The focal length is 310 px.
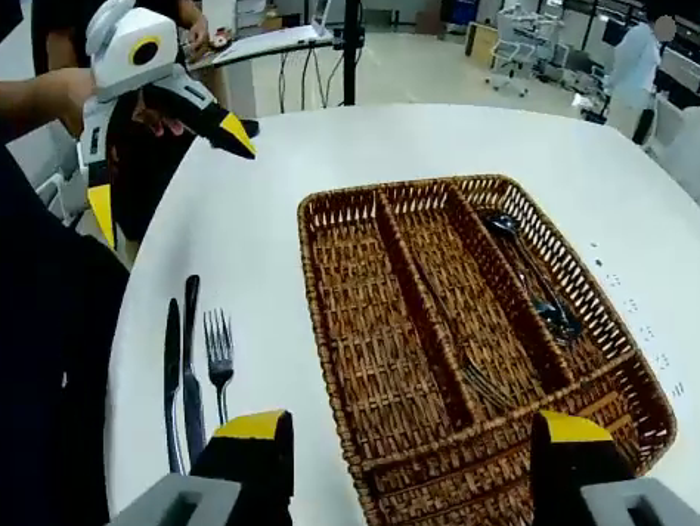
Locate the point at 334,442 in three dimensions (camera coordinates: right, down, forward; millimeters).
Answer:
(-17, 136, 210)

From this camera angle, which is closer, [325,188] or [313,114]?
[325,188]

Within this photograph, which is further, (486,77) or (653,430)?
(486,77)

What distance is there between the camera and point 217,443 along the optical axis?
80 millimetres

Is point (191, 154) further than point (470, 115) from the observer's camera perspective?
No

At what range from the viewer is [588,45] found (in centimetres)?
310.0

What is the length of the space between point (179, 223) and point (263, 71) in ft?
13.967

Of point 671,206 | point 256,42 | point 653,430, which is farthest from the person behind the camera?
point 256,42

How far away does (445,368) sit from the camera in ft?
0.677

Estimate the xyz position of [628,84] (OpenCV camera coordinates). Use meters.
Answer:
(1.988, -1.427, 1.339)

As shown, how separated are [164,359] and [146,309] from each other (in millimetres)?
75

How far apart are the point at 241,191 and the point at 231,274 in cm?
15.5

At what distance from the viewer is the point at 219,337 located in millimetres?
273

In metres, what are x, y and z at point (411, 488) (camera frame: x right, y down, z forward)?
(0.036, 0.158, 0.174)

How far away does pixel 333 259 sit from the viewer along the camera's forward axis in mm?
321

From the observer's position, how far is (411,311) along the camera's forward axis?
0.266m

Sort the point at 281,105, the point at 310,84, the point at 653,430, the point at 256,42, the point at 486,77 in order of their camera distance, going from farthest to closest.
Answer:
the point at 486,77 → the point at 310,84 → the point at 281,105 → the point at 256,42 → the point at 653,430

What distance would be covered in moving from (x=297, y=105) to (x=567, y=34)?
470.1 centimetres

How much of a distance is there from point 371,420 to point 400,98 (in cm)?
297.9

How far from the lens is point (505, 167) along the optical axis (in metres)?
0.445

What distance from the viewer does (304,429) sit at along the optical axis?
218 mm

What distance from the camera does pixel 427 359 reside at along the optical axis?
0.239m

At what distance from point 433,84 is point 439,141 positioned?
10.162ft
